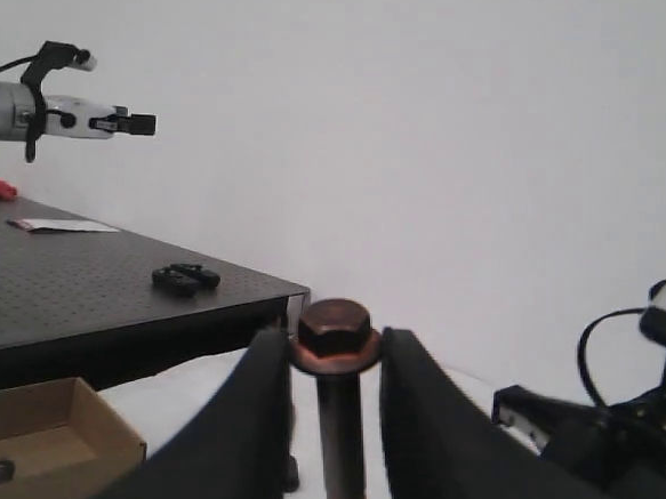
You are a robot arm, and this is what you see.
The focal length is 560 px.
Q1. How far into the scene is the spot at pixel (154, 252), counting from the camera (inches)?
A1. 46.6in

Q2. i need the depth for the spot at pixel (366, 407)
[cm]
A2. 72.5cm

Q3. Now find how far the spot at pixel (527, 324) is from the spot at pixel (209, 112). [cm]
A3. 78.0cm

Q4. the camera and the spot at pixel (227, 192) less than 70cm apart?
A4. No

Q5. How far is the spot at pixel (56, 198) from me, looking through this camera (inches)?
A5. 63.1in

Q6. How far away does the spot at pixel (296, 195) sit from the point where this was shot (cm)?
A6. 108.3cm

